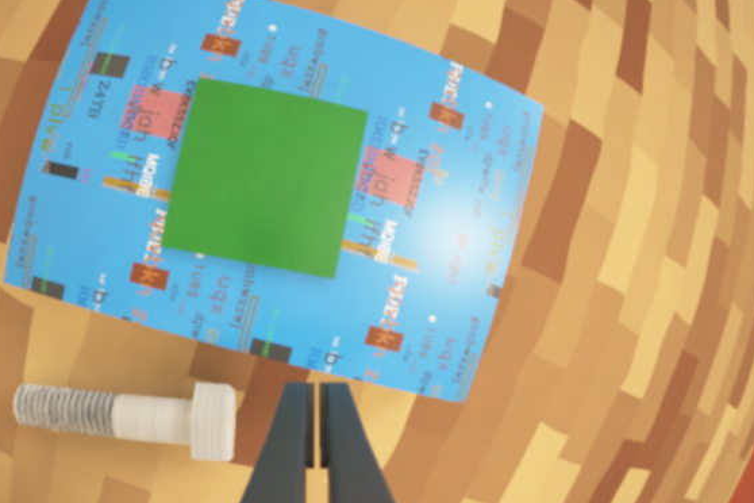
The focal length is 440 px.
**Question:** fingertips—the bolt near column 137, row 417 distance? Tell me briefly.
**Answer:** The separation between the fingertips and the bolt near column 137, row 417 measures 9.1cm.

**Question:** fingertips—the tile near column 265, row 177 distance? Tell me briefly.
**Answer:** The separation between the fingertips and the tile near column 265, row 177 measures 7.4cm.

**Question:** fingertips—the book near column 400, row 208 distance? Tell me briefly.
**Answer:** The separation between the fingertips and the book near column 400, row 208 measures 7.6cm.

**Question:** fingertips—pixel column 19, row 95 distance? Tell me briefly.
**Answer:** The separation between the fingertips and pixel column 19, row 95 measures 19.2cm.

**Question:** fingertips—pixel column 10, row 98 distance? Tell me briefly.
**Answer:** The separation between the fingertips and pixel column 10, row 98 measures 19.6cm.

